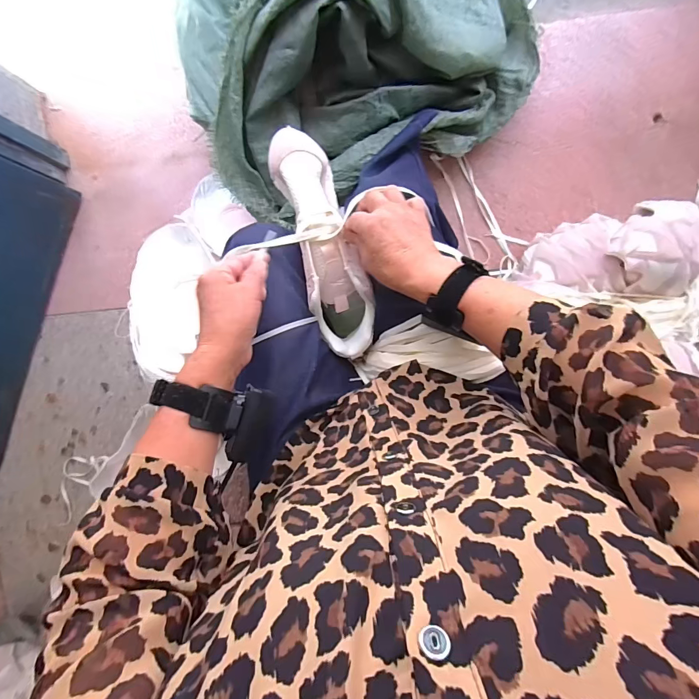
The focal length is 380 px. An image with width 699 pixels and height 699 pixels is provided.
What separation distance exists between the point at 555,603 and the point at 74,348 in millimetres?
1072

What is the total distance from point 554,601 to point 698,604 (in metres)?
0.05

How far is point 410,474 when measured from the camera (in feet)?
0.86

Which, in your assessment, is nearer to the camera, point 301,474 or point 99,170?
point 301,474

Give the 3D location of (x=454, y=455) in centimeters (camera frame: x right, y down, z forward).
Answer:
(7.8, 7.9, 28.4)

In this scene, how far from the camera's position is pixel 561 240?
2.434 ft

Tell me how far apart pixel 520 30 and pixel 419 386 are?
0.83 metres

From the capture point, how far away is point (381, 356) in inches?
18.23

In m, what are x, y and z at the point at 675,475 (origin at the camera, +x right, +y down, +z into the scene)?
(0.170, 0.066, 0.199)

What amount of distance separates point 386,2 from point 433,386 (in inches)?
22.15

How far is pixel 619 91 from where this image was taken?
2.702ft

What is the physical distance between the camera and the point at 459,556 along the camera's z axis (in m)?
0.18

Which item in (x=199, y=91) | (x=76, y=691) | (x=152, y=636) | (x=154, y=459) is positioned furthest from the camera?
(x=199, y=91)

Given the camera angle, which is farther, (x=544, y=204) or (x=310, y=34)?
(x=544, y=204)

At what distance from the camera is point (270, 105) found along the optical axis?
0.64 metres

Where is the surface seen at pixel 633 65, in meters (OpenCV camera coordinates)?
(0.612, -0.612, 0.821)

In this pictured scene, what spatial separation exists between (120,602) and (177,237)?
1.587ft

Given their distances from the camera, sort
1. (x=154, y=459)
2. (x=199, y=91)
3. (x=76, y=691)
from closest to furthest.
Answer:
(x=76, y=691) < (x=154, y=459) < (x=199, y=91)

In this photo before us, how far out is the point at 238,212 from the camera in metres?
0.80

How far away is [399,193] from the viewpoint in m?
0.40

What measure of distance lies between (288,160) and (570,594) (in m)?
0.42

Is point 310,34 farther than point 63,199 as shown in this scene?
No

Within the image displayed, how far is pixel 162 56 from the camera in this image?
109.5 centimetres
